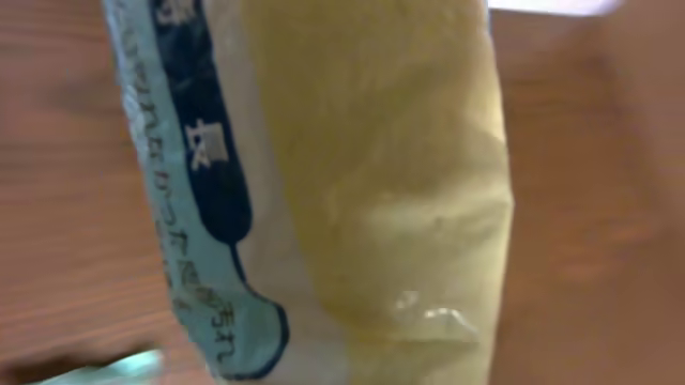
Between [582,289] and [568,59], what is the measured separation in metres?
0.313

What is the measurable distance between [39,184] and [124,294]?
0.092 meters

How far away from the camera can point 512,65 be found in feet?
1.411

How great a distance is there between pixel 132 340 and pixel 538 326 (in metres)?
0.353

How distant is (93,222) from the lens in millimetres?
231

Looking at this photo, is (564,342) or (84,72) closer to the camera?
(84,72)

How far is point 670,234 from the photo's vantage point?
1.502 feet

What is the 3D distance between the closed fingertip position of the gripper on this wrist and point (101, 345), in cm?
20.1

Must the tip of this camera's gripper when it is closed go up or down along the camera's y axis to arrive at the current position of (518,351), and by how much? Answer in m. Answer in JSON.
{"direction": "down", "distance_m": 0.116}

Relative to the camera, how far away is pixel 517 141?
15.65 inches

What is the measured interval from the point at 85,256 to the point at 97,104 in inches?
4.32

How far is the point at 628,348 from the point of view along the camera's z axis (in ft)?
1.231

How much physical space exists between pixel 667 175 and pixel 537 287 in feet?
1.055

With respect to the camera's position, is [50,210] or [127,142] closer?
[50,210]

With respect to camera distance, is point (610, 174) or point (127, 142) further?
point (610, 174)

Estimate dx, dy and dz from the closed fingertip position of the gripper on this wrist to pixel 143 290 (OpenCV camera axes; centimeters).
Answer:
(-13.1, 3.2, 13.6)

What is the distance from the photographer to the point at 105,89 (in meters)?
0.255

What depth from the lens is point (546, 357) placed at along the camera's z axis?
1.092 feet

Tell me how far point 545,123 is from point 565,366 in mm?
271

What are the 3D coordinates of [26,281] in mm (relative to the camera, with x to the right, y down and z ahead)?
(-192, 56, 211)

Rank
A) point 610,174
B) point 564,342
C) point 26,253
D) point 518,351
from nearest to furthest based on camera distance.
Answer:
point 26,253 → point 518,351 → point 564,342 → point 610,174

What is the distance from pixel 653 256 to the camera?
17.03 inches

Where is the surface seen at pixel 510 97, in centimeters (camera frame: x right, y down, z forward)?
(20.4, -11.1, 41.2)

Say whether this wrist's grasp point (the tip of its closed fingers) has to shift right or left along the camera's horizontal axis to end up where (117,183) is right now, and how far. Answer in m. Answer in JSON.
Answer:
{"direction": "left", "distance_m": 0.156}

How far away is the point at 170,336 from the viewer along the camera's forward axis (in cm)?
23.0

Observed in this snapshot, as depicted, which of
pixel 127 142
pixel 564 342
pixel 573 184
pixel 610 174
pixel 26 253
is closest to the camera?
pixel 26 253

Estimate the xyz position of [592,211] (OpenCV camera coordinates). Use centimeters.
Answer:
(30.4, 2.5, 41.3)
